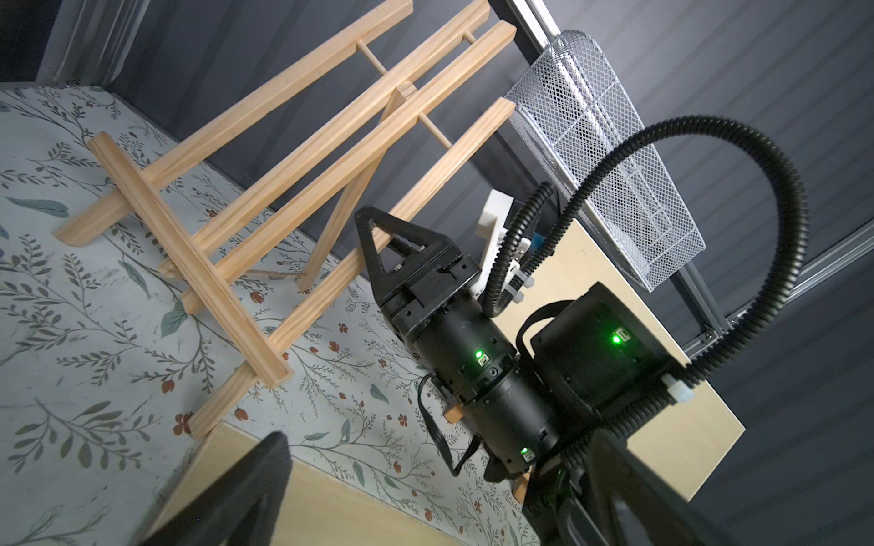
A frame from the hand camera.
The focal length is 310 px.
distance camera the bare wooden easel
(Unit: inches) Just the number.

9.5

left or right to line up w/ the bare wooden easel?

left

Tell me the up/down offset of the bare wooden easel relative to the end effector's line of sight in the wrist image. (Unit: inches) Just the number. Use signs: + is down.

-3.6

